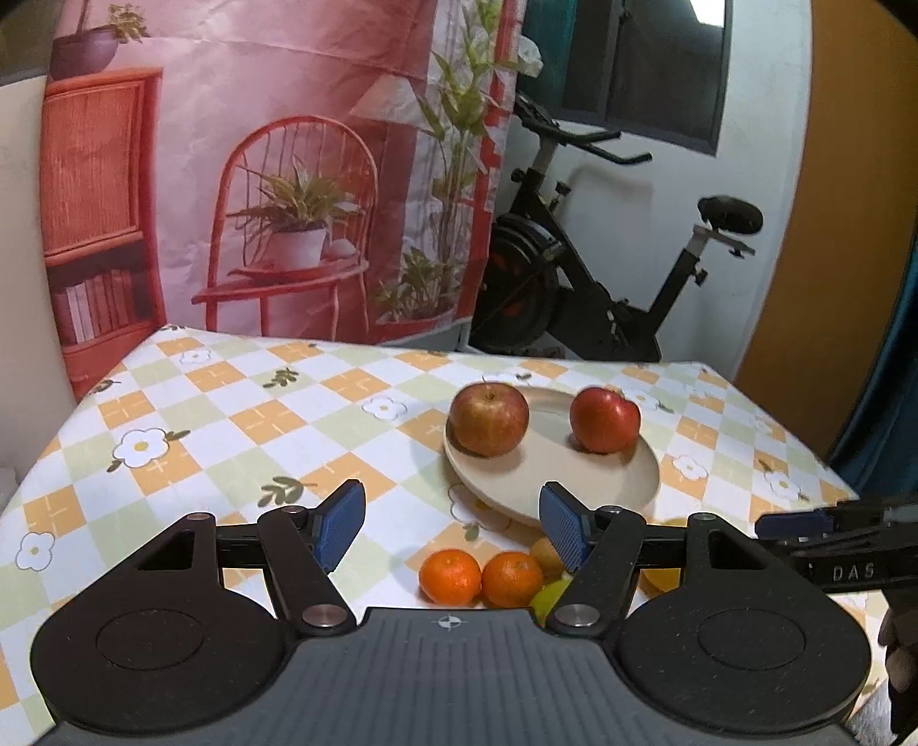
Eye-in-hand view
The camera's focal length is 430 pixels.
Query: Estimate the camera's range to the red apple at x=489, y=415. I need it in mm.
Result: 336 millimetres, roughly.
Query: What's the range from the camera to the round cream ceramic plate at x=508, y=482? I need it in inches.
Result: Maybe 13.4 inches.
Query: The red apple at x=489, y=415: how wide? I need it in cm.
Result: 6.5 centimetres
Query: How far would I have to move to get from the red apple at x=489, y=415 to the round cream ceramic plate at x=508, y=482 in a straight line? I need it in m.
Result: Straight line: 0.058 metres.
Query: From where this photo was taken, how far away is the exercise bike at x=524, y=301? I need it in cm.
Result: It's roughly 144.6 centimetres from the lens.
